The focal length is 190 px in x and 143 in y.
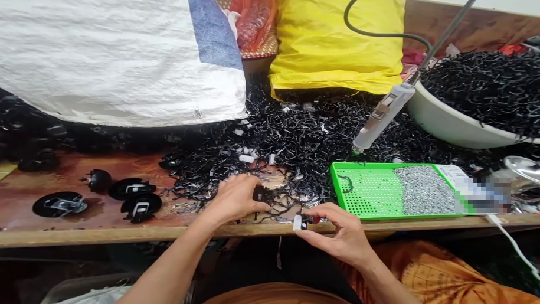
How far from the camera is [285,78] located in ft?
1.517

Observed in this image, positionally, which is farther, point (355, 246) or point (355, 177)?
point (355, 177)

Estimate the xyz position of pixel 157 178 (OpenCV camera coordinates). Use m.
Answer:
(-0.212, 0.066, 0.389)

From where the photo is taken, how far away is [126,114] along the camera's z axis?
0.333 metres

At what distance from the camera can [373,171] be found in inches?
15.57

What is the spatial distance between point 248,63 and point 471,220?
29.74 inches

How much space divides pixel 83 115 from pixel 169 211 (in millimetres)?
247

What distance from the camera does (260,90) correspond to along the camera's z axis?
21.23 inches

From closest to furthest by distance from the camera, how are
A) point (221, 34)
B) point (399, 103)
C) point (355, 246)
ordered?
point (355, 246)
point (399, 103)
point (221, 34)

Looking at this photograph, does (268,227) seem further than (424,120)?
No

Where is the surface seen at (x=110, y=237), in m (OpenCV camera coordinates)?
(-0.232, 0.166, 0.306)

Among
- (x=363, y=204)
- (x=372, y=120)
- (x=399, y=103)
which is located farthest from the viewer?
(x=363, y=204)

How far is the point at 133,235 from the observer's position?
0.308 meters

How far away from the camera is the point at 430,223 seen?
1.035 feet

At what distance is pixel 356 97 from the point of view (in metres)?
0.456

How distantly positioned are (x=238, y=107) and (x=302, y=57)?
0.874 feet

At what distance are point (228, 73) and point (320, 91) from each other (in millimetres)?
235

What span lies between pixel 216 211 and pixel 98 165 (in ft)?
1.080

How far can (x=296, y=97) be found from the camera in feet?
1.607

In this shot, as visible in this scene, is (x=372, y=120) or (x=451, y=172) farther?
(x=451, y=172)

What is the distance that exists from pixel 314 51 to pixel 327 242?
1.747 feet

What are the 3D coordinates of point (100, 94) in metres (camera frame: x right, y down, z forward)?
(-0.251, -0.114, 0.312)

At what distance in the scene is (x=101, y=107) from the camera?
0.326 meters
